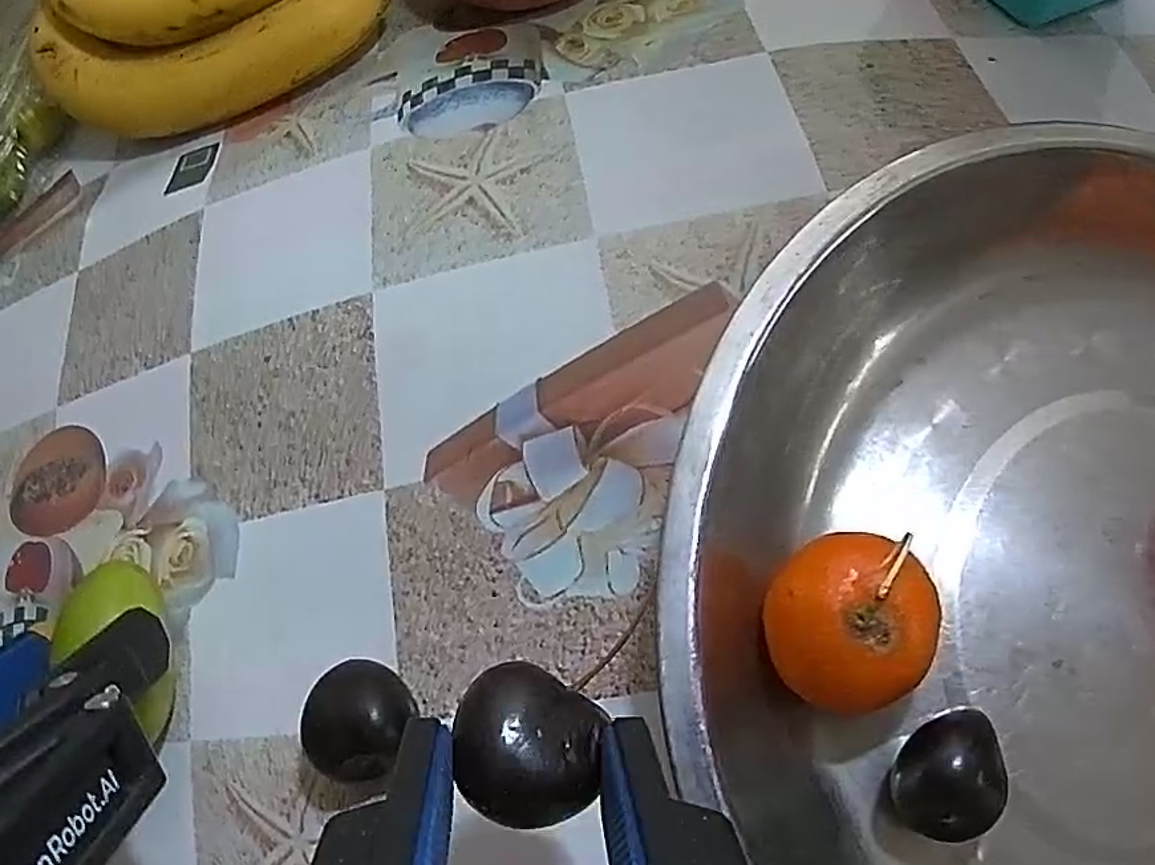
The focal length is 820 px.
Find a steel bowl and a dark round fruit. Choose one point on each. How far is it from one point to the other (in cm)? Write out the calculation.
Steel bowl: at (786, 364), depth ≈ 16.5 cm
Dark round fruit: at (527, 744), depth ≈ 11.8 cm
Offset in the image plane ≈ 8.8 cm
Depth offset = 16.5 − 11.8 = 4.7 cm
Straight-line distance = √(offset in the image plane² + depth offset²) = √(8.8² + 4.7²) = 10.0 cm
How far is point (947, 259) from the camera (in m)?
0.170
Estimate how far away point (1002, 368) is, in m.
0.171
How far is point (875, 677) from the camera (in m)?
0.141
